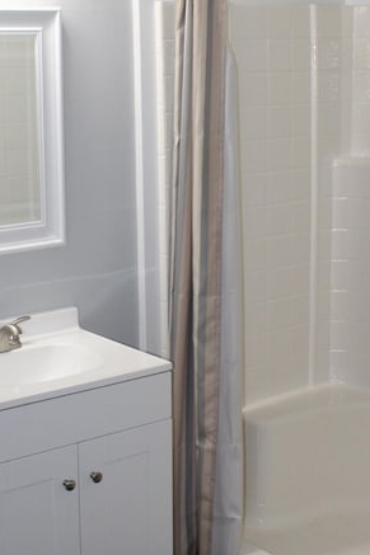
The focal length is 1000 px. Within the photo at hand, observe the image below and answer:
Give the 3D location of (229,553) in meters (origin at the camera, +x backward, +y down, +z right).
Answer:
(-3.17, 0.85, 0.13)

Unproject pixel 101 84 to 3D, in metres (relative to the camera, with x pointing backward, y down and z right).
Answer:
(-3.14, -0.61, -0.27)

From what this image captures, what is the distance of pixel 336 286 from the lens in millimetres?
3968

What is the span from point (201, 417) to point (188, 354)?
0.20m

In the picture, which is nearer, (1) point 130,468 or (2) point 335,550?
(1) point 130,468

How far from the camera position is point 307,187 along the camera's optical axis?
12.5 feet

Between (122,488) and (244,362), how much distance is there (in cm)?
96

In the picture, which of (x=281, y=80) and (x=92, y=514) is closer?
(x=92, y=514)

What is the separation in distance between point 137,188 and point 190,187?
0.27 m

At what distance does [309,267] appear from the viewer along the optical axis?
3897 millimetres

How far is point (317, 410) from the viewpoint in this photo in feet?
12.1

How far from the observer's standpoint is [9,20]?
287 centimetres

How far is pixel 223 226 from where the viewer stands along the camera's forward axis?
10.1 ft

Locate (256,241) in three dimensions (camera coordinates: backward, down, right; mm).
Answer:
(-3689, -132, 258)

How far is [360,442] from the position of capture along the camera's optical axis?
377 centimetres

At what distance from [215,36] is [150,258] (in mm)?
781

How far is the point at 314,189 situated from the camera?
385 centimetres

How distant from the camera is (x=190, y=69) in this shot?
3.01m

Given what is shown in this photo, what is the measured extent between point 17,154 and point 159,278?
0.68 m

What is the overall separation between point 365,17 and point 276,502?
1808 millimetres

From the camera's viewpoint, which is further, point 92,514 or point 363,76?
point 363,76
